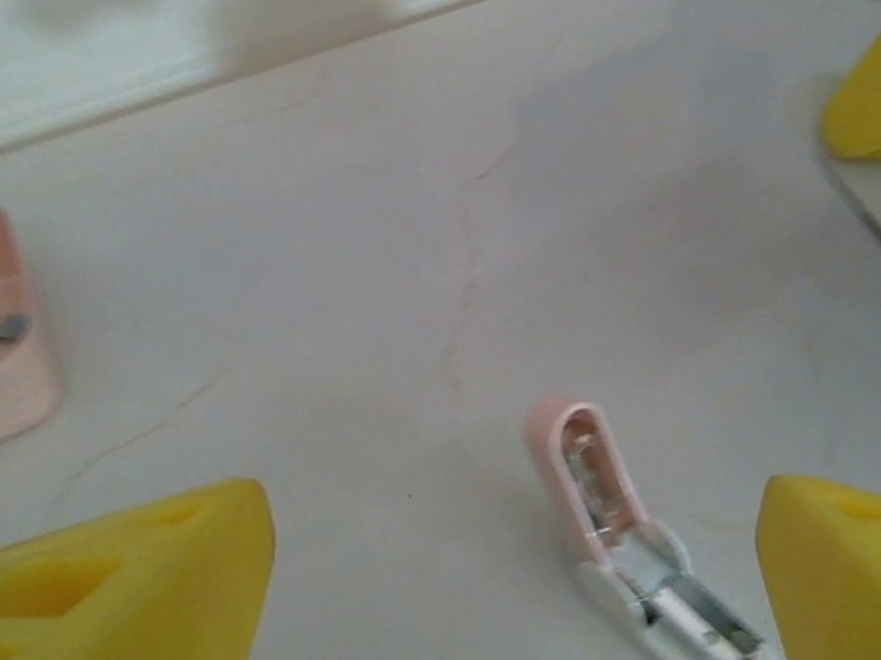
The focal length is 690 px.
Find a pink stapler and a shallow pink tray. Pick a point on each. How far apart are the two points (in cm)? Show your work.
Pink stapler: at (635, 563), depth ≈ 21.9 cm
Shallow pink tray: at (13, 389), depth ≈ 27.3 cm
Gap in the image plane ≈ 24.5 cm
Depth gap = 27.3 - 21.9 = 5.4 cm
Straight-line distance = √(gap in the image plane² + depth gap²) = √(24.5² + 5.4²) = 25.1 cm
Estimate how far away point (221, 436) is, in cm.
28.6
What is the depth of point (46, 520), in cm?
25.9
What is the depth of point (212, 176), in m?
0.432
